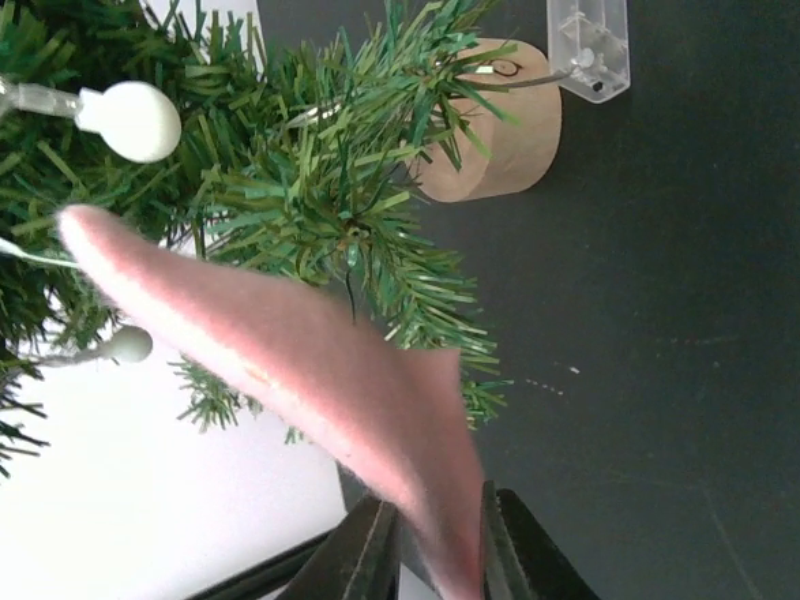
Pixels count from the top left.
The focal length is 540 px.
To get the white bead located at (x=138, y=122) sliding away from the pink felt bow, which side of it do I hit, left or right, camera view?
Right.
From the camera's angle, does the white bead located at (x=138, y=122) head right if it's pushed away from the pink felt bow?
No.
